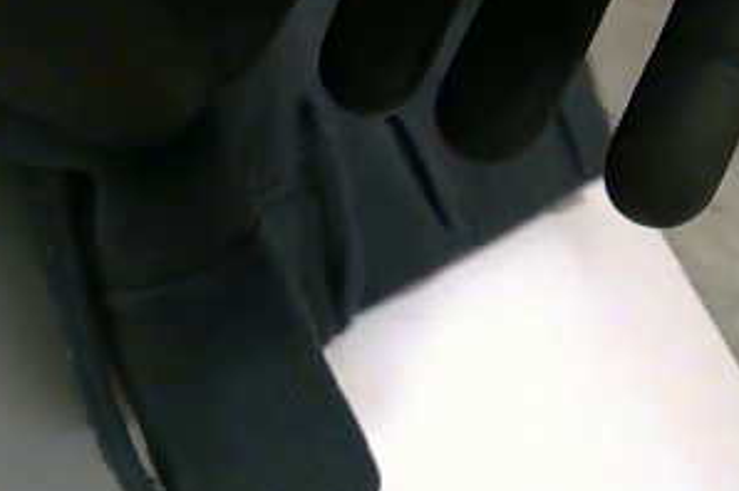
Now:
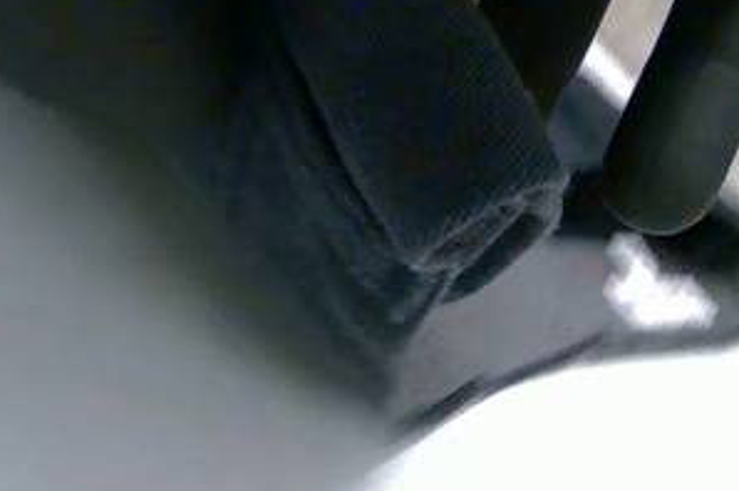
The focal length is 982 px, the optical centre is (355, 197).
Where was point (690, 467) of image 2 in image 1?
out of view
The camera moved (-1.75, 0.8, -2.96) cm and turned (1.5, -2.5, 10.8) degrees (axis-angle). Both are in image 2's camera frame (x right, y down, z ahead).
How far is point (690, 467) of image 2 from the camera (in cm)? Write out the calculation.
Same point in image 1: out of view, so can't triangulate
Depth by eye ≈ 28.0 cm
